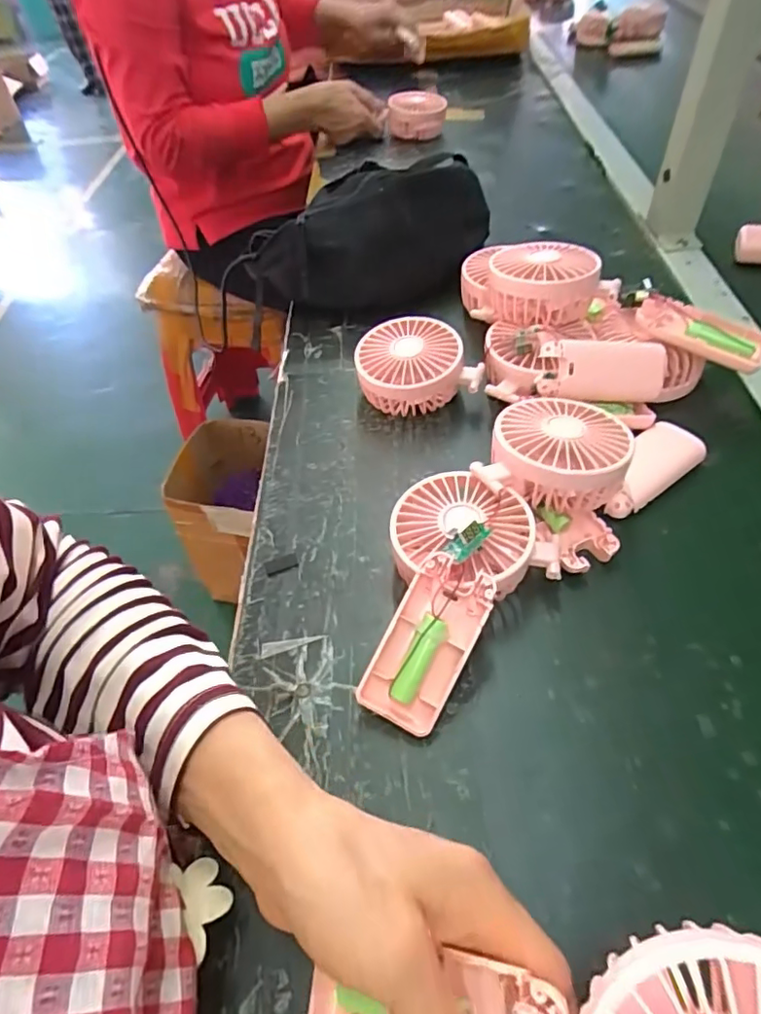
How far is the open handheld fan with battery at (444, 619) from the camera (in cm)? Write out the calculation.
Endpoints: (488, 484), (360, 706)
Real size: about 15.4 cm
Size in pixels = sqrt((488 - 360)^2 + (706 - 484)^2) = 256 px
Focal length: about 570 px
Distance = focal length * real size / size in pixels = 570 * 15.4 / 256 = 34.3 cm
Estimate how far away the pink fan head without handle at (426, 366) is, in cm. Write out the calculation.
Endpoints: (354, 364), (484, 364)
Real size: about 11.1 cm
Size in pixels = 484 - 354 = 130 px
Distance = focal length * real size / size in pixels = 570 * 11.1 / 130 = 48.7 cm
